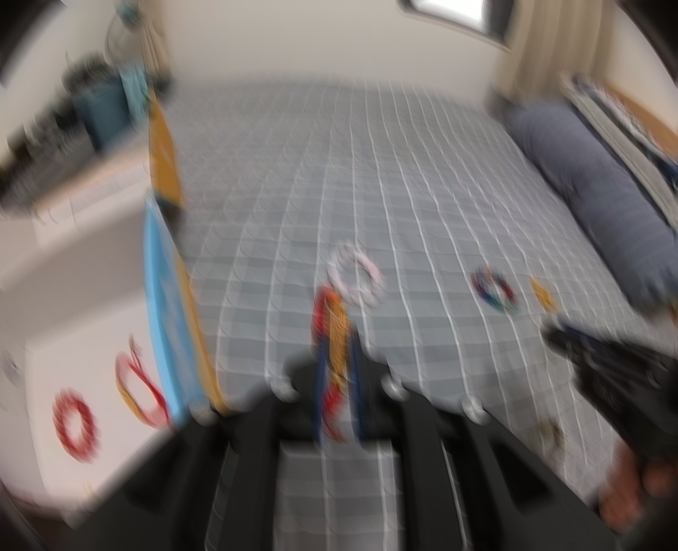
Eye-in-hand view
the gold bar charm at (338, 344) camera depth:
11.3 centimeters
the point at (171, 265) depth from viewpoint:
19.7 centimeters
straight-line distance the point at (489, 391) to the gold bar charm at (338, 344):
21.8 centimeters
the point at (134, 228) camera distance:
19.2 centimeters
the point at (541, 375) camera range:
23.7 centimeters
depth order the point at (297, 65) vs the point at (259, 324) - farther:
the point at (297, 65)
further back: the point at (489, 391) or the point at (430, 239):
the point at (430, 239)
